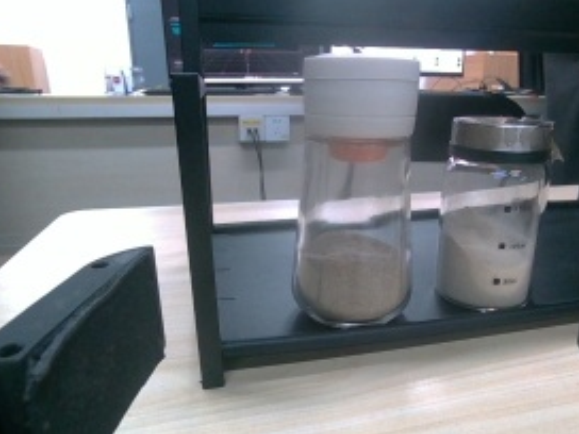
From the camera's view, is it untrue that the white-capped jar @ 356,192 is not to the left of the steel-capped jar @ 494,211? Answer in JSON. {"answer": "yes"}
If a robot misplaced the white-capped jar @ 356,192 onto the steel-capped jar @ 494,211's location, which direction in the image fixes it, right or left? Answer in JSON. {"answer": "left"}
